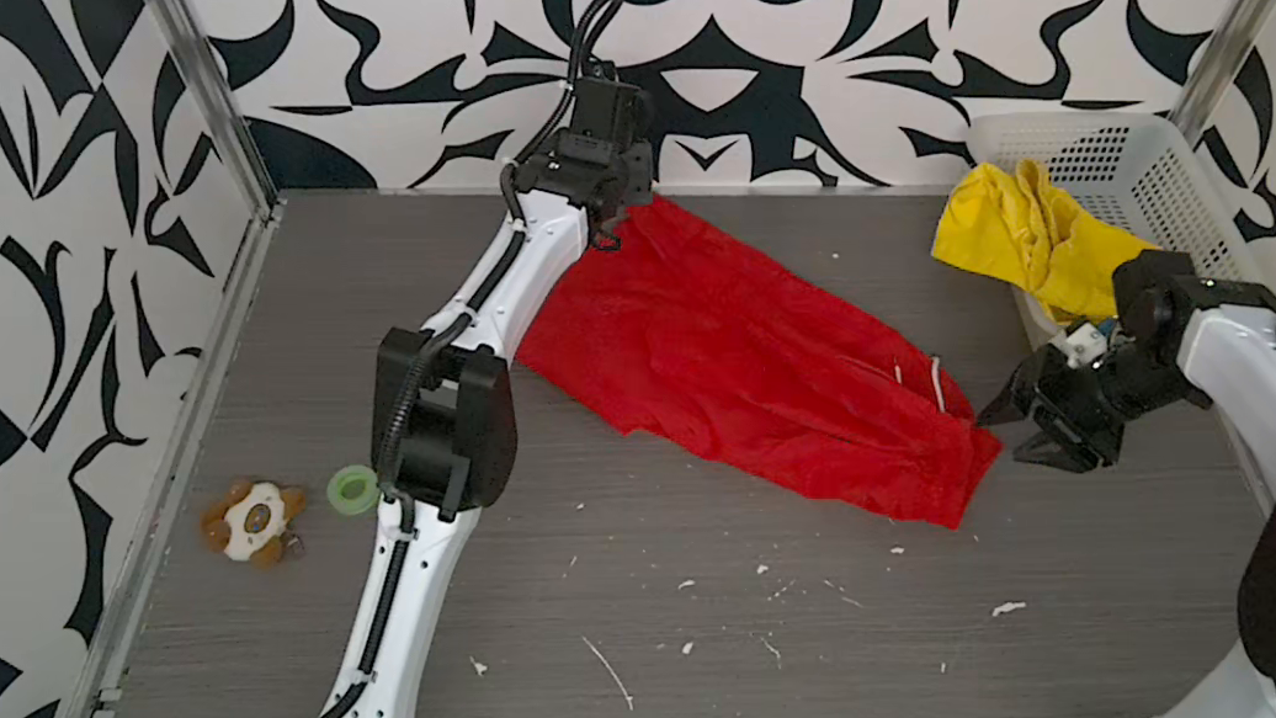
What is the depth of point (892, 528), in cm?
94.3
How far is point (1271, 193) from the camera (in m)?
1.047
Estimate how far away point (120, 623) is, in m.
0.928
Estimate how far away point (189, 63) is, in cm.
110.3
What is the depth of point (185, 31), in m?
1.060
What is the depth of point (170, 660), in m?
0.858
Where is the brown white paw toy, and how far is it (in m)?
(256, 520), 0.912 m
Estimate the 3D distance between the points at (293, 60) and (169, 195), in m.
0.213
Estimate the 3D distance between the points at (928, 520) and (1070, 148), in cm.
58.1
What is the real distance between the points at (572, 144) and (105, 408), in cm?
55.4
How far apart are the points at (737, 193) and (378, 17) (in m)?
0.504
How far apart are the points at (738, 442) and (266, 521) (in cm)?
47.6
